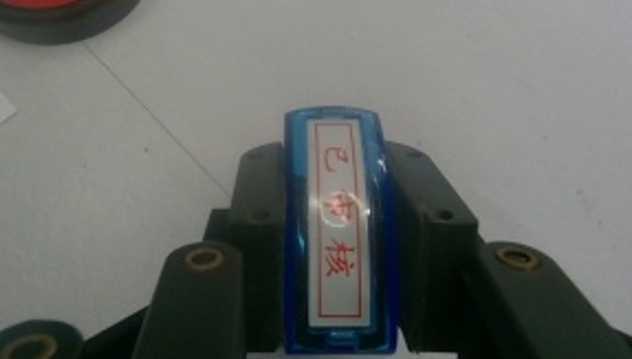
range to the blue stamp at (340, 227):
8.9cm
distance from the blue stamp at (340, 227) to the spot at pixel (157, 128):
9.6cm
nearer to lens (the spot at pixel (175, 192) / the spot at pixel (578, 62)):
The spot at pixel (175, 192)
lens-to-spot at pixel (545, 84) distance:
18.2cm
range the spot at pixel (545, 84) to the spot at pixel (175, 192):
14.0cm
